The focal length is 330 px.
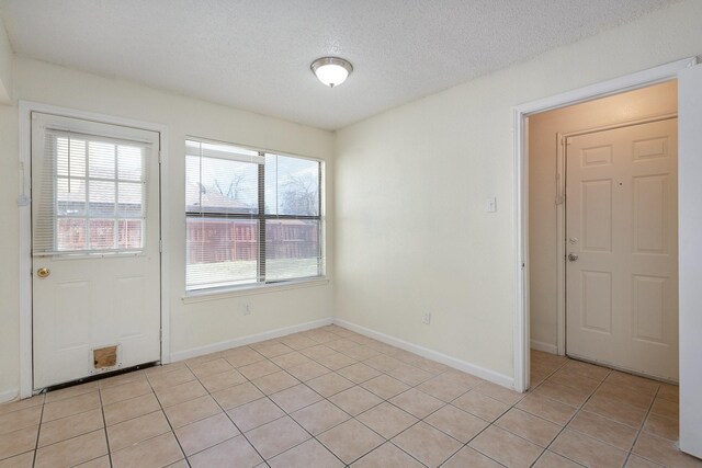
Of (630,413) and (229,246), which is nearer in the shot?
(630,413)

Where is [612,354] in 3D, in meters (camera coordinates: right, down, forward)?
(2.28, 1.05, 2.90)

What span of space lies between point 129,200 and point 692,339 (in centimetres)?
398

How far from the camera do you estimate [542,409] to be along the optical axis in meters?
2.27

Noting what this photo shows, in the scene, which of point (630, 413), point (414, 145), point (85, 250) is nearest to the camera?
point (630, 413)

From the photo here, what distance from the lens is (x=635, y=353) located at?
2781mm

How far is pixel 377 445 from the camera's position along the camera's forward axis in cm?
190

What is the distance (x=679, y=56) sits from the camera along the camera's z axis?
6.13ft

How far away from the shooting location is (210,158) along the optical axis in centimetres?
334

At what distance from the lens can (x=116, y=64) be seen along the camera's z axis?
8.30ft

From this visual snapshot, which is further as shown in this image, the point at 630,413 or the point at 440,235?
the point at 440,235

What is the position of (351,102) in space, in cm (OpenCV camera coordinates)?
(1, -131, 331)

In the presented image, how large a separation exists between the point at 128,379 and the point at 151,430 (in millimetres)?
911

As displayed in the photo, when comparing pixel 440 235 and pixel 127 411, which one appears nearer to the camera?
pixel 127 411

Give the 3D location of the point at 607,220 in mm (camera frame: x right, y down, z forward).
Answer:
(2273, -117, 2953)

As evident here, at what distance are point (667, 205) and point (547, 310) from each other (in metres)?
1.32

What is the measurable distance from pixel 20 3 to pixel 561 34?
127 inches

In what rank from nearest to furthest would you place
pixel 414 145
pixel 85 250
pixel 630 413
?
pixel 630 413 → pixel 85 250 → pixel 414 145

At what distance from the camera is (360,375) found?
2.82m

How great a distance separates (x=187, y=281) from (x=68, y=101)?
1.73 meters

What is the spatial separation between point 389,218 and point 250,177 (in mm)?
1580

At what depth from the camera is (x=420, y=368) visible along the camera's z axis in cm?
295

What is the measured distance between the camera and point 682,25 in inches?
73.1
